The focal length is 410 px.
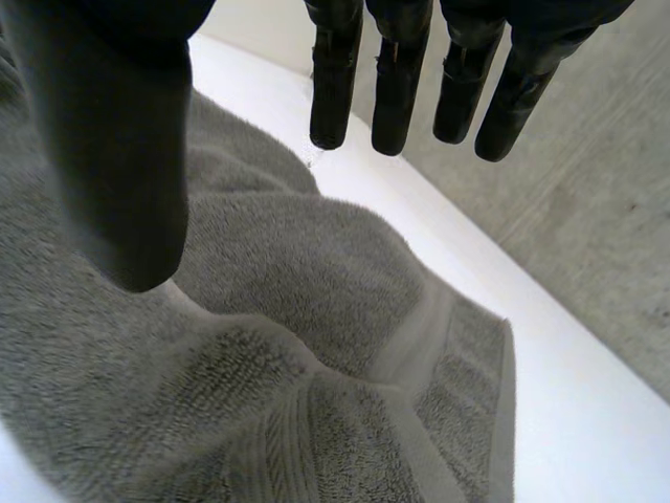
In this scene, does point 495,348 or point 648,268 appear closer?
point 495,348

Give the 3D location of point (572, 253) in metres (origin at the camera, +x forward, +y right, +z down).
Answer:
(0.563, 0.331, 0.007)

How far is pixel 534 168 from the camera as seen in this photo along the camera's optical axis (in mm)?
600

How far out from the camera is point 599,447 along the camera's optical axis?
0.348 meters

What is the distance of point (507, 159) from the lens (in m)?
0.628

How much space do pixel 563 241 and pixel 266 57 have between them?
648 millimetres

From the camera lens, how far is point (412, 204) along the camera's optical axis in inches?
23.78

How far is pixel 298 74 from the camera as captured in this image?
889 millimetres

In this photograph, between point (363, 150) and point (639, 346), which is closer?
point (639, 346)

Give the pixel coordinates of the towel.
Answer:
(315,315)

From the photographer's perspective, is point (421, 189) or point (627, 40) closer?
point (627, 40)

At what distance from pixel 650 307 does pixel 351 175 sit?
0.410 meters

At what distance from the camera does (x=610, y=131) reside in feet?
1.746

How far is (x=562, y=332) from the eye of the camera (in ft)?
1.640

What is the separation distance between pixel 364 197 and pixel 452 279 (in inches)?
6.06

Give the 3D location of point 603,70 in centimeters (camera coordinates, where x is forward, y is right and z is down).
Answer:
(53.9, 35.9, -23.4)

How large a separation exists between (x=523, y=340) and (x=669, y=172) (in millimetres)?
282

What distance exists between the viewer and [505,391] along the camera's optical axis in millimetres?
297
